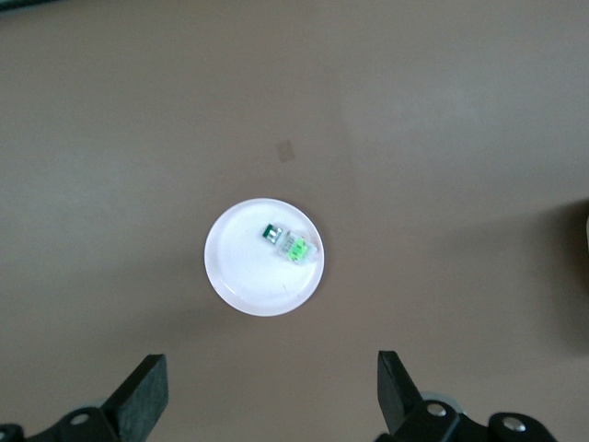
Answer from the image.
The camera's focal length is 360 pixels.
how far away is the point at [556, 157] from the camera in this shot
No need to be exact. 21 inches
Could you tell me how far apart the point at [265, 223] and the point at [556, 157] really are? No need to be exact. 18 inches
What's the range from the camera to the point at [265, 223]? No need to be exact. 22 inches
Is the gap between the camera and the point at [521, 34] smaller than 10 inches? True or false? False
